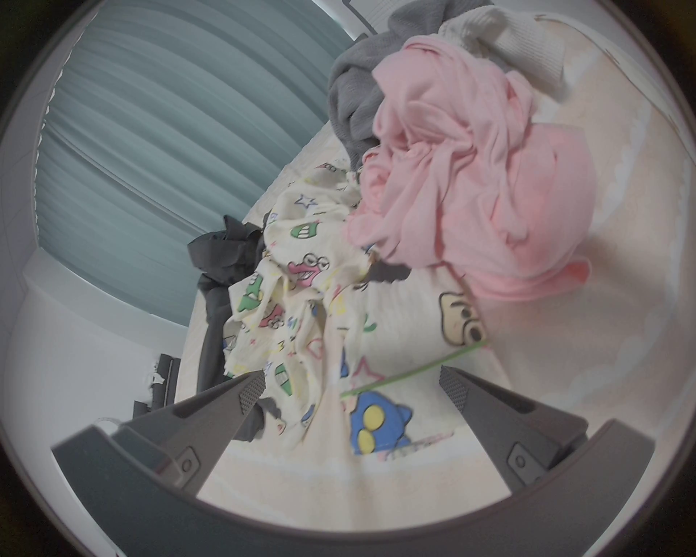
Q: I need to know: is point column 254, row 185 nearer the camera than point column 233, row 409 is? (Y/N)
A: N
Q: I'm trying to figure out if point column 325, row 167 or point column 335, row 204 is closer to the camera. Which? Tell me briefly.
A: The closer one is point column 335, row 204.
Q: In terms of depth, which comes first from the camera: point column 268, row 355 or point column 302, row 121? Tell me briefly.
A: That would be point column 268, row 355.
Q: Please tell me the depth of point column 442, row 135 as seen from the camera. Tell me briefly.
A: The depth is 83 millimeters.
Q: what is distance between point column 254, row 185 and point column 302, row 121
Tell me briefly.
A: I get 539 millimeters.
Q: Straight-line distance, point column 325, row 167 to point column 335, row 204? Tell me briefly.
A: ~88 millimeters
Q: How far is point column 268, row 355 from point column 233, row 409? Tell me briefly.
A: My estimate is 166 millimeters.
